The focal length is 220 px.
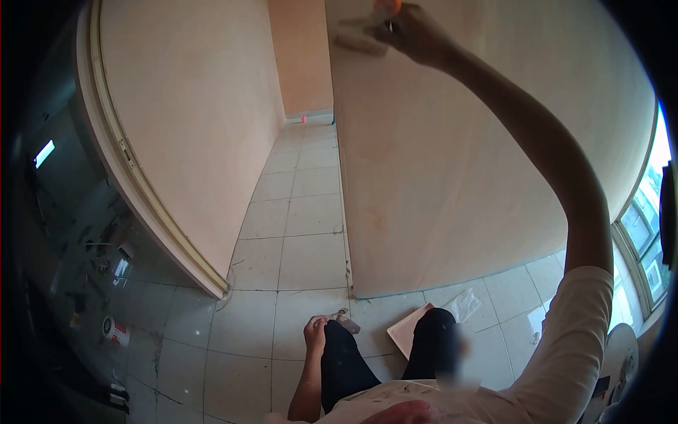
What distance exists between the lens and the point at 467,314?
35.22 inches

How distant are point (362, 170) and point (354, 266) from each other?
1.455 ft

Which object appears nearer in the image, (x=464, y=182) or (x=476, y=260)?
(x=464, y=182)

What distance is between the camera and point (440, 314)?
25.98 inches

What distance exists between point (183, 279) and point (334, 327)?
102.4 centimetres

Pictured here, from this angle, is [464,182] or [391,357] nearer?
[464,182]

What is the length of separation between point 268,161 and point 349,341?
1781 mm

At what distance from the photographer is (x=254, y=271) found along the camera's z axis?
1183mm

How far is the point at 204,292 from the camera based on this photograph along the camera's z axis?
1.072m

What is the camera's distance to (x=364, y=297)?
1049mm

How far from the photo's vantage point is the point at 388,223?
64.7cm

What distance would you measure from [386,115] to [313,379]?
2.275 feet

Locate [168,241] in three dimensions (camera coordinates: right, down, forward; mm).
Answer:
(-741, 109, 684)

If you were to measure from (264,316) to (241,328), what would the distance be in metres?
0.150

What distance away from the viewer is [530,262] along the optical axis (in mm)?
1021

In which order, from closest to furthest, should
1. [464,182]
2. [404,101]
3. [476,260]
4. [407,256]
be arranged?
[404,101] < [464,182] < [407,256] < [476,260]

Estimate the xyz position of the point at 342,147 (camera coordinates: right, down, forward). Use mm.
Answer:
(-5, -151, 471)

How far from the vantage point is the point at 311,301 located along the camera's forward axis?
1.062 metres

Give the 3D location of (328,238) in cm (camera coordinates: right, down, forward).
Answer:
(-10.4, 14.9, 136.4)

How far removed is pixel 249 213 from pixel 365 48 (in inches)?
56.95

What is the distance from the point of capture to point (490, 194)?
2.091 ft

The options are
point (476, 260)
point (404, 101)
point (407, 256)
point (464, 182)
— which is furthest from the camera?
point (476, 260)
